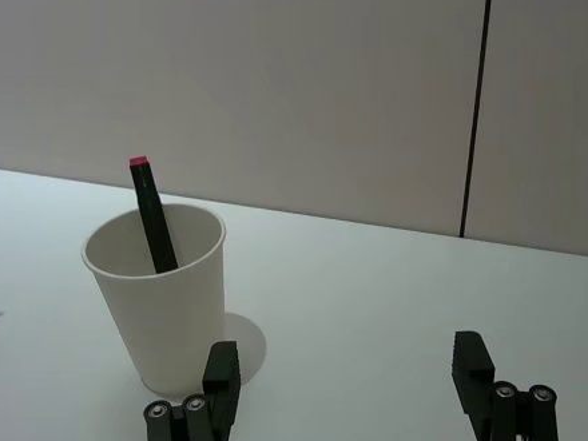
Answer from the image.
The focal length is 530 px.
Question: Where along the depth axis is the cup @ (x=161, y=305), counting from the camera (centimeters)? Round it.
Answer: 32 cm

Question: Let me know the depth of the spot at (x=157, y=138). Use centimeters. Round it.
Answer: 59 cm

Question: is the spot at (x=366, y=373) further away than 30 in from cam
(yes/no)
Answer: no

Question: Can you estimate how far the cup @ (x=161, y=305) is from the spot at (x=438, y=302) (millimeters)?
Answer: 236 mm

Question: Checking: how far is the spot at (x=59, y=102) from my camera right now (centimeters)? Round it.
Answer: 61 cm

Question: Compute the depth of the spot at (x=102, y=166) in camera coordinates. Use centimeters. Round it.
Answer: 64 cm

